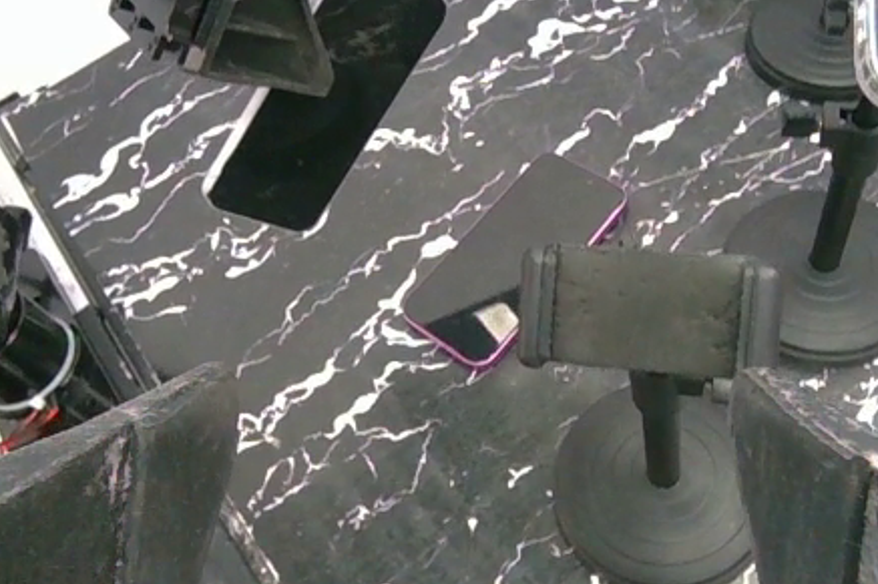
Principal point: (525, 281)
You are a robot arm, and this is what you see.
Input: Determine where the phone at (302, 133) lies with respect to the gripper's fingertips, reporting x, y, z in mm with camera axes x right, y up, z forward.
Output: (-103, 91, 284)
